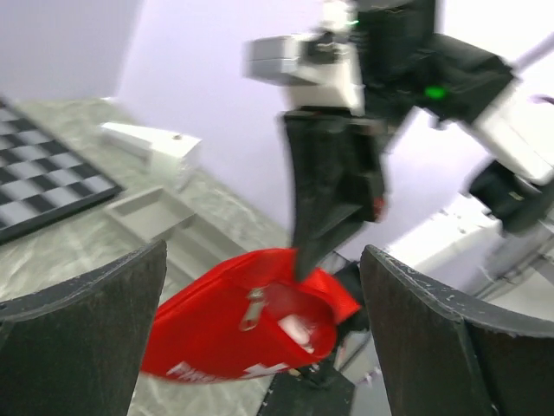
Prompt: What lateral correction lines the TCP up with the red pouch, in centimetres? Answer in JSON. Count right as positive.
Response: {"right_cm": -3.1}

